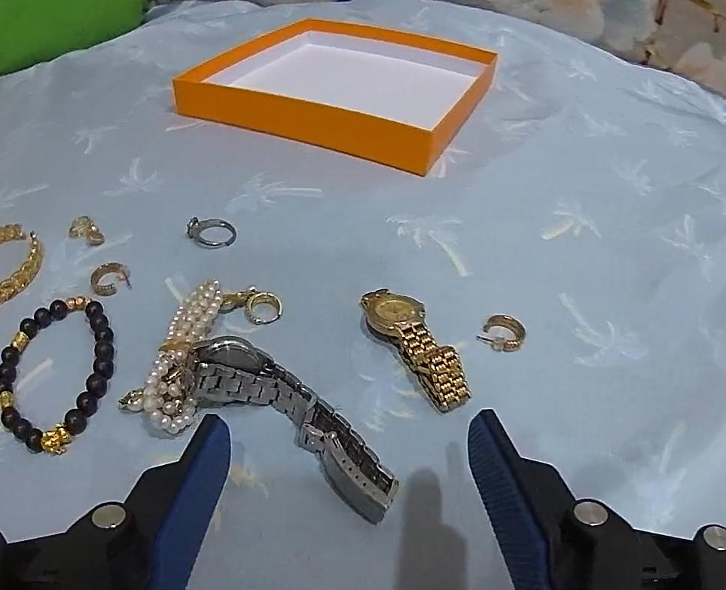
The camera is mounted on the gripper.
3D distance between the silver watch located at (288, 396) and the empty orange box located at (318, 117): 19.4 cm.
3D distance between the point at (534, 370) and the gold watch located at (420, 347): 4.9 cm.
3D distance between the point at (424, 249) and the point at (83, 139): 26.7 cm.
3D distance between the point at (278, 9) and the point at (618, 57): 43.0 cm.
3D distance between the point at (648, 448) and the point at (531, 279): 9.9 cm.
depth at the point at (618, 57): 45.7 cm.
